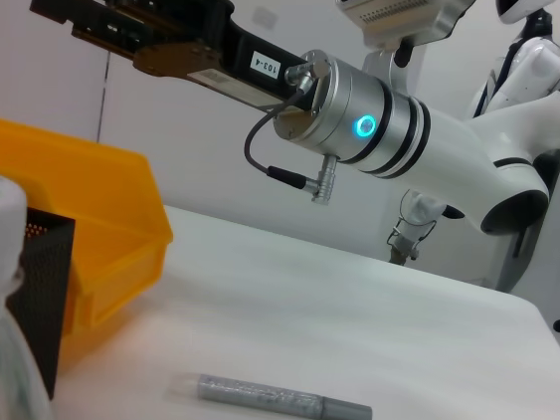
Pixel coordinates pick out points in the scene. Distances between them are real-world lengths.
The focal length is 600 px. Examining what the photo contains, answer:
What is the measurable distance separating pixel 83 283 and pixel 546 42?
1745 millimetres

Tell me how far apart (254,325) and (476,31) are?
2005 mm

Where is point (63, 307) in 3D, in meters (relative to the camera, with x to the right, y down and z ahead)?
(-0.120, 0.054, 0.336)

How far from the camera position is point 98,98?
79.6 cm

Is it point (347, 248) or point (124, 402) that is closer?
point (124, 402)

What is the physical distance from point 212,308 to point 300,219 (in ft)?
1.038

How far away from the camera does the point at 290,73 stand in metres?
0.389

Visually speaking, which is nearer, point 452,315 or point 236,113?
point 452,315

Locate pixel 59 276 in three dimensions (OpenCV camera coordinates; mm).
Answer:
(-117, 35, 323)

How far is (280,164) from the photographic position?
0.802m

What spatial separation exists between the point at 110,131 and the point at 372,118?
20.47 inches

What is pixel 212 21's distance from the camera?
1.168 ft

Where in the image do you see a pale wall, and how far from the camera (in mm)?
(261, 200), 818 mm

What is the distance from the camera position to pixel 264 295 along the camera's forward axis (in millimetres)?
573

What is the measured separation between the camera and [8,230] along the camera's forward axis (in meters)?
0.115

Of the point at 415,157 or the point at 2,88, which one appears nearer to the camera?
the point at 415,157

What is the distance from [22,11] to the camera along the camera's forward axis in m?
0.712

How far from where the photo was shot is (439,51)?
2.271 m
